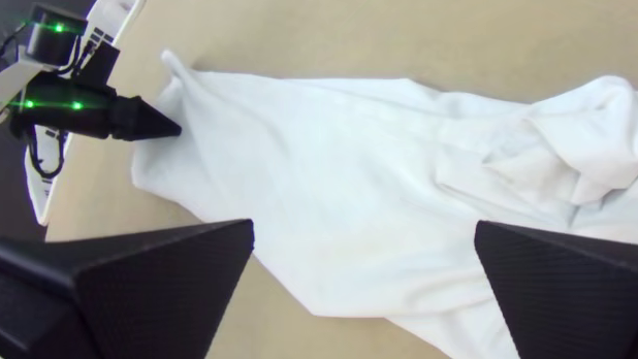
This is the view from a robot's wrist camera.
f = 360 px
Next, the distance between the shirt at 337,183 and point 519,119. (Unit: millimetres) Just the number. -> 156
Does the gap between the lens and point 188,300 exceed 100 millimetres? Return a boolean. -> false
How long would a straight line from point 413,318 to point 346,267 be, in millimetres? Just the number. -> 68
